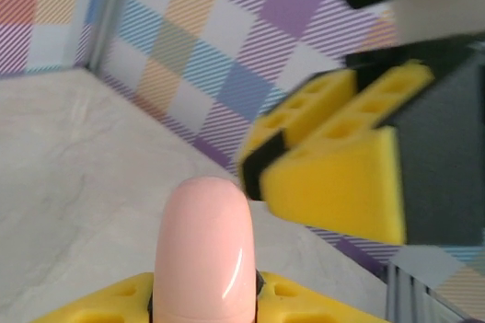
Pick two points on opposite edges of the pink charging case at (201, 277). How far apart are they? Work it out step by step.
Physical span ≈ 2.0 cm
Endpoints: (154, 276), (257, 279)
Apparent span = √((257 − 154)² + (279 − 276)²) = 103 px
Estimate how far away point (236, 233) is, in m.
0.068
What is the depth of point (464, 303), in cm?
62.5
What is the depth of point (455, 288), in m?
0.625
